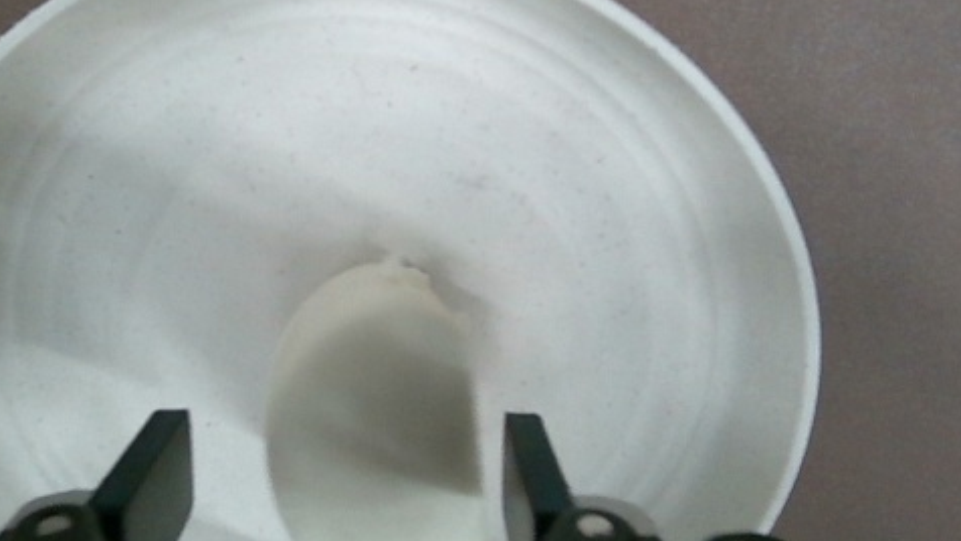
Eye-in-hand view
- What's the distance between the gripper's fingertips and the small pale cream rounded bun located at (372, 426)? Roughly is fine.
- 3 centimetres.
